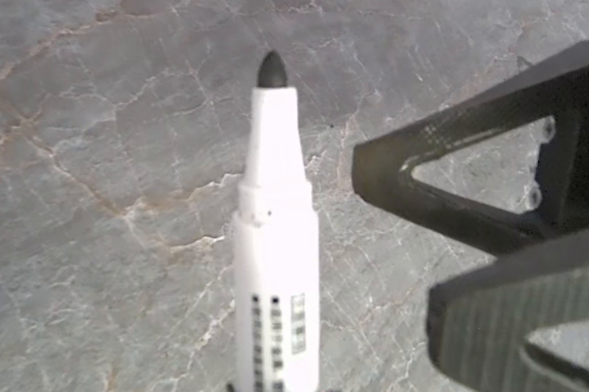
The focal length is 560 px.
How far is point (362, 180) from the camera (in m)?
0.150
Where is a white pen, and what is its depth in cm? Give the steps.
Pixel: (277, 248)
Endpoints: (234, 334), (319, 334)
Apparent size = 319 - 234 = 85 px
Real size ≈ 1.3 cm
Distance from the camera = focal length × real size / apparent size = 560 × 1.3 / 85 = 8.6 cm
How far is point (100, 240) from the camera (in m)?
0.206
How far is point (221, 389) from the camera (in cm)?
21.0
